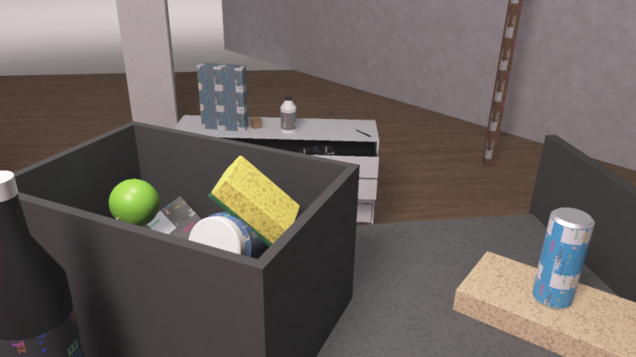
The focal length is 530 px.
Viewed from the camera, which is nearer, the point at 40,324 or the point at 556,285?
the point at 40,324

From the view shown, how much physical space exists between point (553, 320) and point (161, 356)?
50.0 centimetres

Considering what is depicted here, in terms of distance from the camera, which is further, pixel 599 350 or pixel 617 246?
pixel 617 246

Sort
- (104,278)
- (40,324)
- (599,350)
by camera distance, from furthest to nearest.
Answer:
(599,350) → (104,278) → (40,324)

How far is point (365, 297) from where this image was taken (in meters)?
0.799

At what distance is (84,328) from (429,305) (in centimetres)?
46.9

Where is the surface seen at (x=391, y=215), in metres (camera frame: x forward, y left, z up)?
(2.634, -0.364, -0.185)

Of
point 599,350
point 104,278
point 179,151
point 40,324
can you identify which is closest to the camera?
point 40,324

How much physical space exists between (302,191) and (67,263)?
308mm

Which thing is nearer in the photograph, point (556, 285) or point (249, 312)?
point (249, 312)

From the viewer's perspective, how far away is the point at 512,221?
1.012 metres

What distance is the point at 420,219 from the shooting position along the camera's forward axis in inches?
102.39

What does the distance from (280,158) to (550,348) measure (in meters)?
0.441

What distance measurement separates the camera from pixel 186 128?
2.286 m

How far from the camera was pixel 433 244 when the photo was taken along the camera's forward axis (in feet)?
3.069

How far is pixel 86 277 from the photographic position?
604 millimetres

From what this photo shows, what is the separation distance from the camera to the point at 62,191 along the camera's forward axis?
2.368 feet

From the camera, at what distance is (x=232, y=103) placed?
7.264 ft

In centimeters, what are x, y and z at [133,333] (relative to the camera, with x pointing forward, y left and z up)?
(61.0, 21.2, -17.8)

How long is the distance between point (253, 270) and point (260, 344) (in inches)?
3.47

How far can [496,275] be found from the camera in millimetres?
791

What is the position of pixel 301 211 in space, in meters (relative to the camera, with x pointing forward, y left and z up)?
(0.756, 0.024, -0.047)
